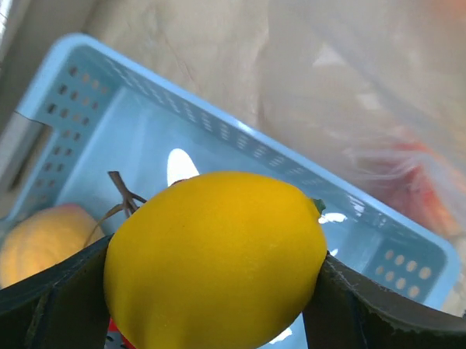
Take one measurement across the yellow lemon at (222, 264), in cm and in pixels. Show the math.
Physical size ≈ 7.6 cm
Edges: (106, 295), (325, 238)
Size in pixels = √((325 - 106)² + (295 - 238)²) = 226 px
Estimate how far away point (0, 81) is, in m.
0.19
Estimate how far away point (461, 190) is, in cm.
29.3
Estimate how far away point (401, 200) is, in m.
0.29
